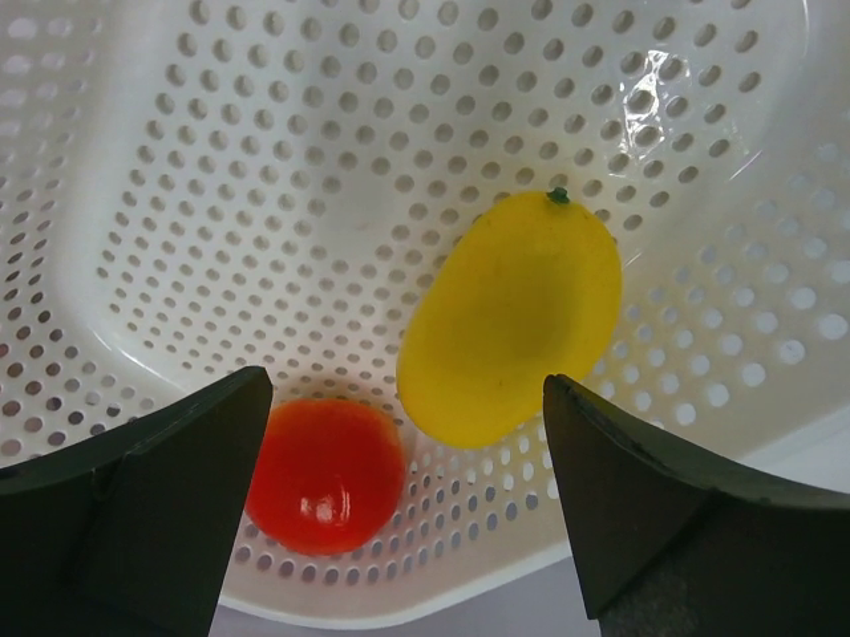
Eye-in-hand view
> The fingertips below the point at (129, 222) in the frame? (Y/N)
Y.
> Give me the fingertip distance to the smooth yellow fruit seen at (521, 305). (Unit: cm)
About 5 centimeters.
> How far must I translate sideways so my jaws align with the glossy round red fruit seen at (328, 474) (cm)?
For the glossy round red fruit seen at (328, 474): 4 centimeters to the left.
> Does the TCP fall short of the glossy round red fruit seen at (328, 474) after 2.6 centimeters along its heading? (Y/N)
N
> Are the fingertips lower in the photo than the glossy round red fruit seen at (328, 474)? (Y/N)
N.
